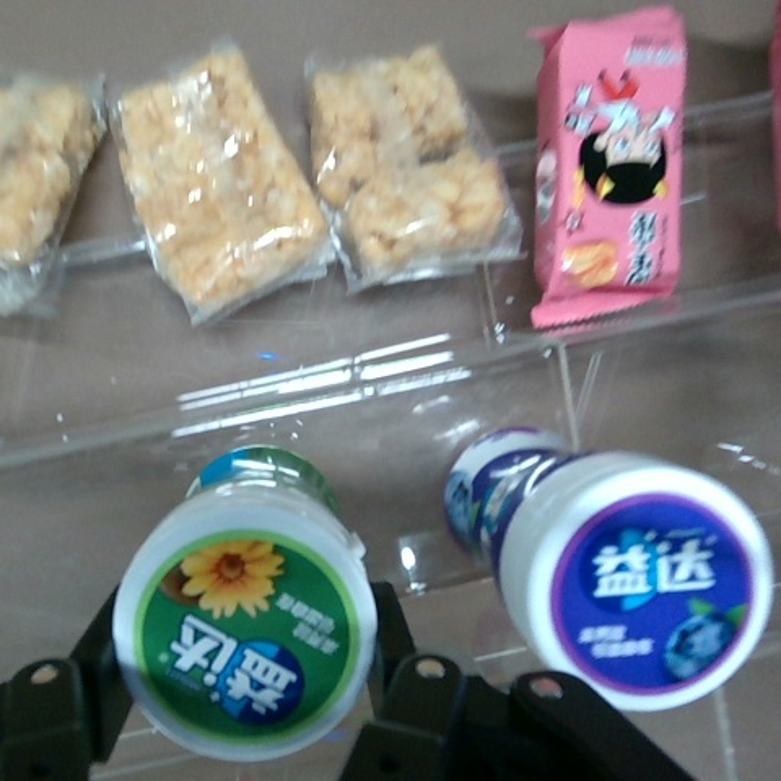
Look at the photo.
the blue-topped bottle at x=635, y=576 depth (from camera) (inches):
5
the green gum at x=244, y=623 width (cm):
5
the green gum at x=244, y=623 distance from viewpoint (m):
0.13
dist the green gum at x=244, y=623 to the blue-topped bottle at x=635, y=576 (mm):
83
